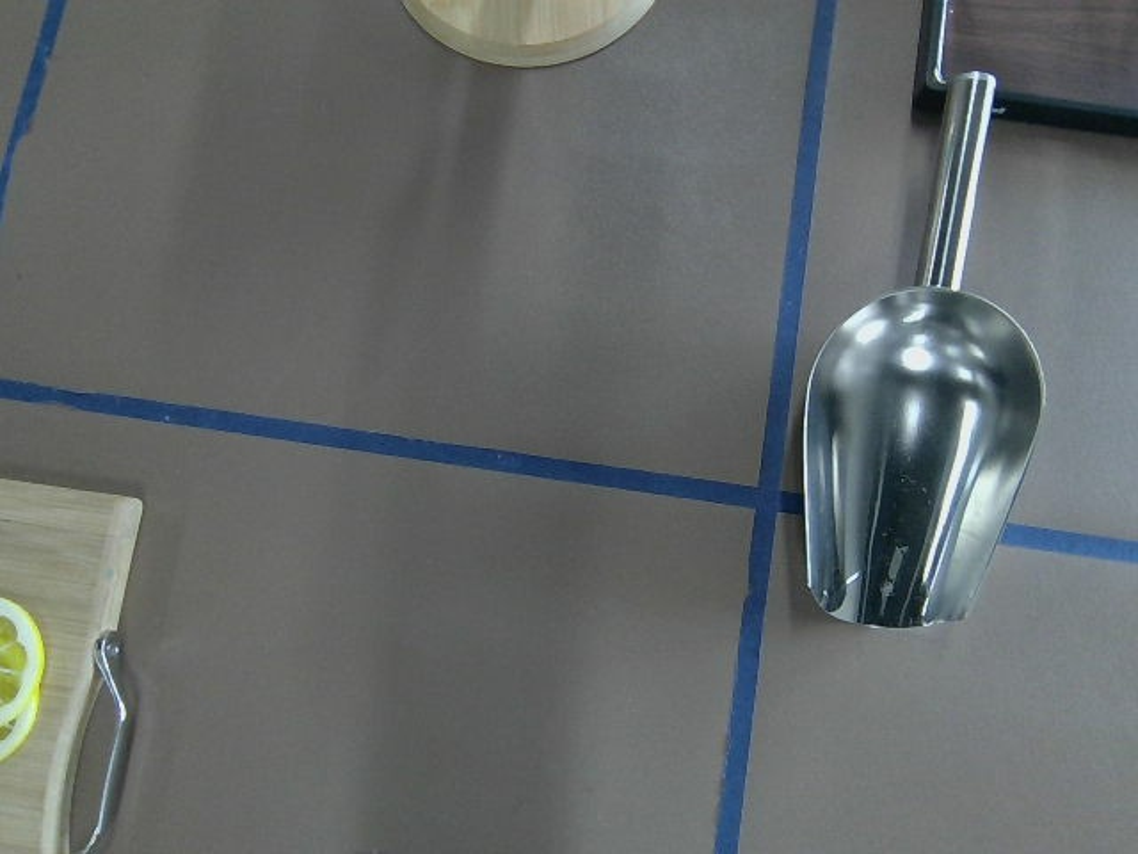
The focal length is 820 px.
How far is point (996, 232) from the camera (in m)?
0.395
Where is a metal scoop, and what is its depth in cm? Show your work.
Pixel: (927, 383)
Endpoints: (842, 327), (1043, 382)
Apparent span = √((1043 - 842)² + (382 - 327)²) = 208 px
Real span ≈ 8.5 cm
Distance from the camera = focal length · real span / apparent span = 820 · 8.5 / 208 = 33.5 cm
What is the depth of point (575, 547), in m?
0.381
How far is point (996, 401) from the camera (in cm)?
34.6
